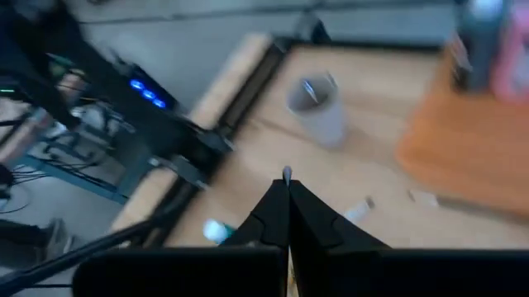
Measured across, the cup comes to 3 in.
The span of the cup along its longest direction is 5 in.
